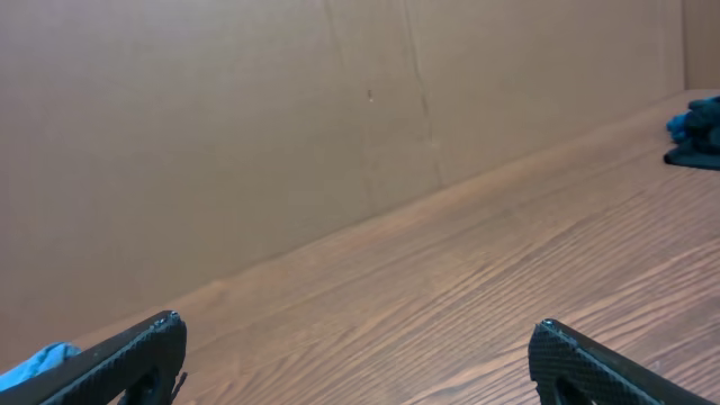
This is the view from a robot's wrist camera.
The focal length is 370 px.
> From where the camera stands, is point (285,17) or point (356,371) closer?
Point (356,371)
> Let me know how far beyond point (53,126) point (456,34) sits along the viewing direction.
About 15.9 cm
> What's the depth to point (595,244)?
About 44.3 cm
> camera to point (483,261) longer than camera to point (662,82)? (Y/N)
N
> distance point (456,34) and point (662,82)
About 56.7 cm
